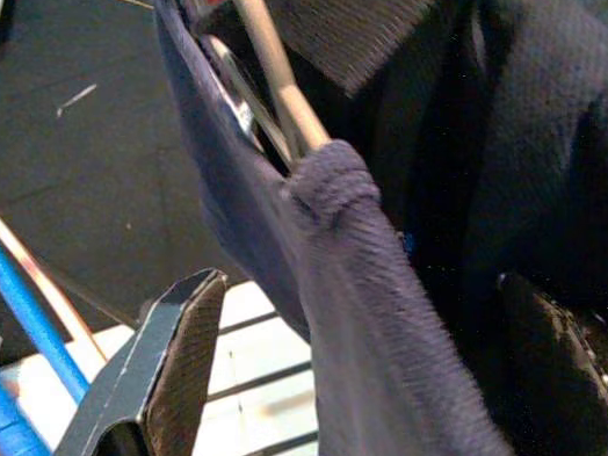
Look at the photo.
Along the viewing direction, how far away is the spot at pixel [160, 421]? 7.2 cm or so.
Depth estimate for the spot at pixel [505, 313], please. It's roughly 9.8 cm from the lens.
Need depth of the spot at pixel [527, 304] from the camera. 8.7 cm, roughly.
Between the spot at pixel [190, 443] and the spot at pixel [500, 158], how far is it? Just about 7.5 cm.
